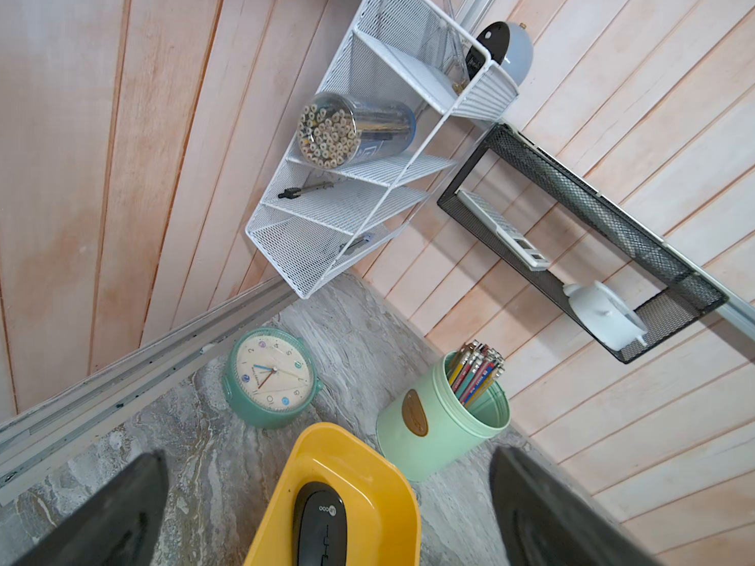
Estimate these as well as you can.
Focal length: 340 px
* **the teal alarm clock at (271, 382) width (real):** 12.6 cm
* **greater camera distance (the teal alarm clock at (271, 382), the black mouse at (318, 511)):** The teal alarm clock
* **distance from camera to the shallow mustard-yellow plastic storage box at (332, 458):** 42.9 cm
